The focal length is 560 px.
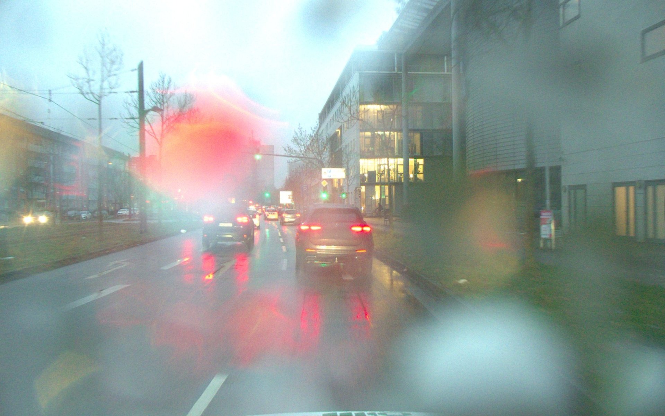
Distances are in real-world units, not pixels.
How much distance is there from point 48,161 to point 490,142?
3558 centimetres

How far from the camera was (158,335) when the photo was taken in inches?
270

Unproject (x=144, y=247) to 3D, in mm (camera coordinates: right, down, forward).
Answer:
(-7783, 1622, 22566)

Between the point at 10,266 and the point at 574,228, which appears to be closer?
the point at 10,266

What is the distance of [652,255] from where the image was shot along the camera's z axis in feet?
51.4

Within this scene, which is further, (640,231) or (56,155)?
(56,155)

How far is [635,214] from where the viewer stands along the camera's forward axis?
21095 millimetres

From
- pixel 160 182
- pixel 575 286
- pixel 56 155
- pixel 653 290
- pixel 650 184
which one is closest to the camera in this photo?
pixel 653 290

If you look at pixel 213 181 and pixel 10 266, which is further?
pixel 213 181

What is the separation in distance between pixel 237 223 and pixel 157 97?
56.8 ft

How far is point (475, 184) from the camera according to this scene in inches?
2211

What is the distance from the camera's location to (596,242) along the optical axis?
21346 millimetres

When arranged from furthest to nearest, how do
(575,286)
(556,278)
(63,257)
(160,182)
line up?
1. (160,182)
2. (63,257)
3. (556,278)
4. (575,286)

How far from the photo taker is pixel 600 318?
6697 millimetres

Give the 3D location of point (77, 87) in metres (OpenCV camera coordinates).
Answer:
(-10.67, -4.57, 22.87)

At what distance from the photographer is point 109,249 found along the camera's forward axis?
19.3 meters

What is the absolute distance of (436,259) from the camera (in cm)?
1410

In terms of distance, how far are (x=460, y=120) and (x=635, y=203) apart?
2141cm

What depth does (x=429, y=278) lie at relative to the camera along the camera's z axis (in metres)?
11.4

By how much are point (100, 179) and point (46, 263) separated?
8.76 metres

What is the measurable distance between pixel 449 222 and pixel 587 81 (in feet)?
65.8

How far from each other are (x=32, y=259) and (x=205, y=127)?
3518 cm

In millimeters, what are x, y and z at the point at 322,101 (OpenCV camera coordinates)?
(-1283, -8054, 45963)
